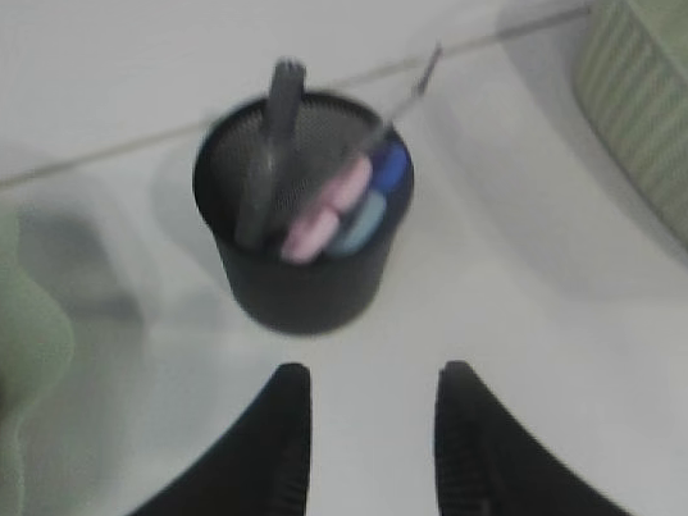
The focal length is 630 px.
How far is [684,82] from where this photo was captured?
0.28 meters

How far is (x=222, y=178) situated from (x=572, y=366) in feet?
0.65

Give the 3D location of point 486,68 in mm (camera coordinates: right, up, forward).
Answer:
(91, 121, 397)

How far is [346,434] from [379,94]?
203 millimetres

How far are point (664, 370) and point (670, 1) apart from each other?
0.23m

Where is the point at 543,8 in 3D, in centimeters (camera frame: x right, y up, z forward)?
(13.6, 17.0, 42.2)

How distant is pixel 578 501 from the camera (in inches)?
2.92

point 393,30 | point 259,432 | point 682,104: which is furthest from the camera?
point 393,30

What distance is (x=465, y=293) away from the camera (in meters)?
0.33

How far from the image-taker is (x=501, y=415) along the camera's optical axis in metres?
0.10

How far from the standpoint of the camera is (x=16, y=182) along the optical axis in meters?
0.34

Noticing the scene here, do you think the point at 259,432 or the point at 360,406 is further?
the point at 360,406

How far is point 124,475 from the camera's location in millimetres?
289

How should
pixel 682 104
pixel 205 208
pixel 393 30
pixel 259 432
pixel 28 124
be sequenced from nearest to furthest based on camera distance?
pixel 259 432 → pixel 205 208 → pixel 682 104 → pixel 28 124 → pixel 393 30

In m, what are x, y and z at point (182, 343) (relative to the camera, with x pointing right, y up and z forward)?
(-0.079, -0.042, 0.313)

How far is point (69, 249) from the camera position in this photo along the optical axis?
12.97 inches

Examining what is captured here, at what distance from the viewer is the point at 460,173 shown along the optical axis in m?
0.36

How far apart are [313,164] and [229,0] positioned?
7.59 inches

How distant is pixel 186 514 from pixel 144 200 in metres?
0.29

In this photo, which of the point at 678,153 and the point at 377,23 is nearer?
the point at 678,153

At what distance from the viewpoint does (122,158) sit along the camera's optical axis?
352 mm

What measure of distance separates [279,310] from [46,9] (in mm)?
259

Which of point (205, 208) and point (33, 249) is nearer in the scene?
point (205, 208)
